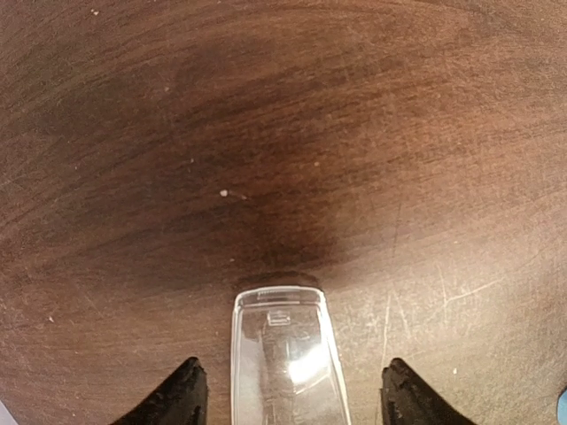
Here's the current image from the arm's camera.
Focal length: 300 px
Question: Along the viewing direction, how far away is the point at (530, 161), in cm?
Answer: 11.4

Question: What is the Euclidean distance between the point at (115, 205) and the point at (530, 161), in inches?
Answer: 7.8

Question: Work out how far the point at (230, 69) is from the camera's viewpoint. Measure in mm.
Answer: 106

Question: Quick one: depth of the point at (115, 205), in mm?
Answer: 116

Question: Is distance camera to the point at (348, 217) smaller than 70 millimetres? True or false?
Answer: false

